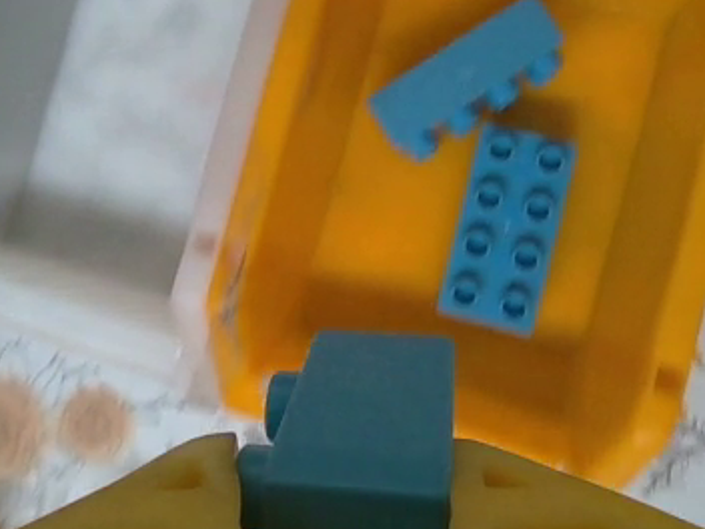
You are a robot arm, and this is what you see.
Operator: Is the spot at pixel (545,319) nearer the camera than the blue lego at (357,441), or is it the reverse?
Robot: the blue lego at (357,441)
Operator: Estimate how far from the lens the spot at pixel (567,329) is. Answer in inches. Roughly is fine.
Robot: 11 in
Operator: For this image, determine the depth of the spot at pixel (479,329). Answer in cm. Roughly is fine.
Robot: 28 cm
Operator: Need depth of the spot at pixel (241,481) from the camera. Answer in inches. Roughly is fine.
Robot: 3 in
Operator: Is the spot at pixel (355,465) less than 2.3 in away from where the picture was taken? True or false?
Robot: false
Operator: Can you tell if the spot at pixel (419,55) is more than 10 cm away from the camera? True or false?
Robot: true
